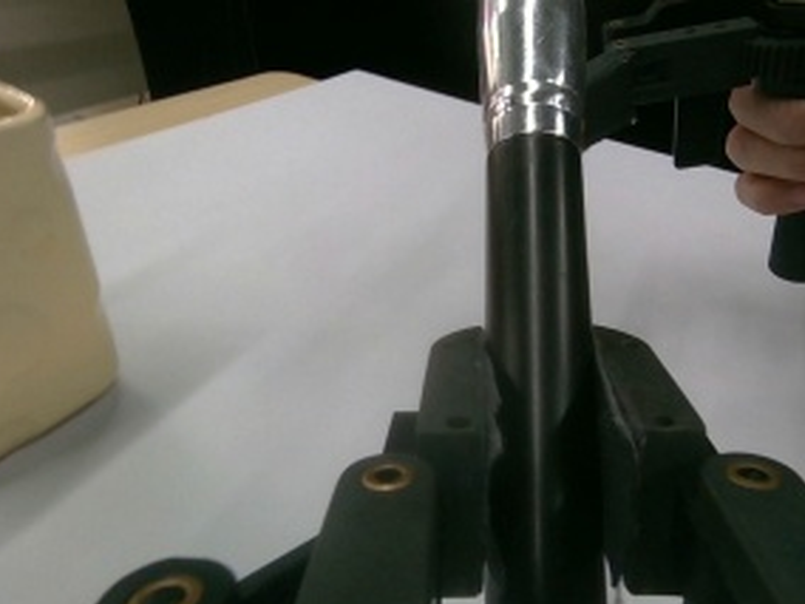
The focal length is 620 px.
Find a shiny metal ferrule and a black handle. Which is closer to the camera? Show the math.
Shiny metal ferrule: pixel (531, 29), depth ≈ 9.4 cm
Black handle: pixel (803, 233), depth ≈ 25.1 cm
Compare the depths: 9.4 < 25.1
Closer: shiny metal ferrule
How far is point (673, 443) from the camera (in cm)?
6.8
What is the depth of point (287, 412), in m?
0.244
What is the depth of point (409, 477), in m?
0.068
